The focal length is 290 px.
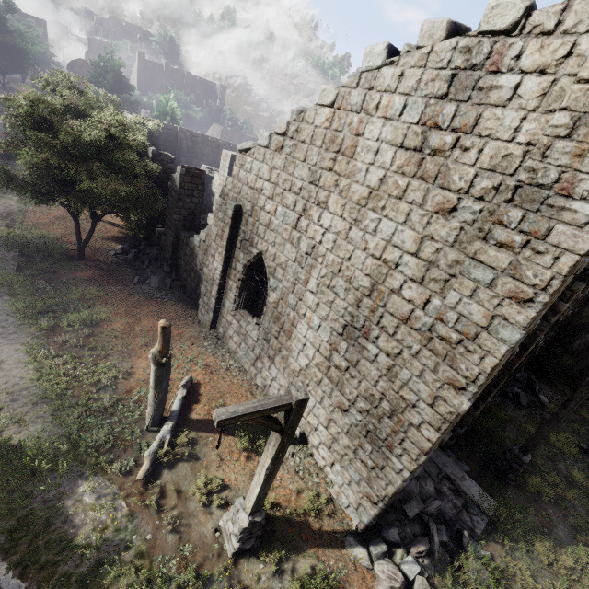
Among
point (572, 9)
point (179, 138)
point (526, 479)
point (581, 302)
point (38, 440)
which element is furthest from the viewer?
point (179, 138)

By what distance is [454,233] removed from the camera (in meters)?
5.70

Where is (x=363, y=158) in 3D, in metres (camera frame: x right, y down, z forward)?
(1.65, -3.26, 7.07)

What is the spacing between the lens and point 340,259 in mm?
7938

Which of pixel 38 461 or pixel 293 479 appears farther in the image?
pixel 293 479

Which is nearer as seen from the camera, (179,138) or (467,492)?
(467,492)

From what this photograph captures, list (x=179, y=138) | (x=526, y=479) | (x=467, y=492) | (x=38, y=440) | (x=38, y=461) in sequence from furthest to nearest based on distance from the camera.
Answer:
(x=179, y=138), (x=526, y=479), (x=467, y=492), (x=38, y=440), (x=38, y=461)

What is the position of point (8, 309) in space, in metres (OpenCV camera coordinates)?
(-10.90, 0.58, 11.23)

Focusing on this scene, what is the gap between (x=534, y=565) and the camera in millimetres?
8273

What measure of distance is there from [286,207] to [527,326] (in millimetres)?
6908

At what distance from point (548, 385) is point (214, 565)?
22938 mm

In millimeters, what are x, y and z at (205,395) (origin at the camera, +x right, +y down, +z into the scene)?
(-3112, 3531, 10320)

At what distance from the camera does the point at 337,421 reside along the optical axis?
8461 mm

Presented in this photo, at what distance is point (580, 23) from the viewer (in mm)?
4137

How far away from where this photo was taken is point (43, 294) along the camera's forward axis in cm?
1267

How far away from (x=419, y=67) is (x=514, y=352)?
597 centimetres

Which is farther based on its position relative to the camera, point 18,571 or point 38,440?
point 38,440

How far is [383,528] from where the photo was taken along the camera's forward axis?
25.5ft

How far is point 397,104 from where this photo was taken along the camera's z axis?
629 cm

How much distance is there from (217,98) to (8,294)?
83.1 metres

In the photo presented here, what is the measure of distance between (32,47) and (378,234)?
58860 mm

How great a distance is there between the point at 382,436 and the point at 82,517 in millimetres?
6915

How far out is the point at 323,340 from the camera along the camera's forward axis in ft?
28.4
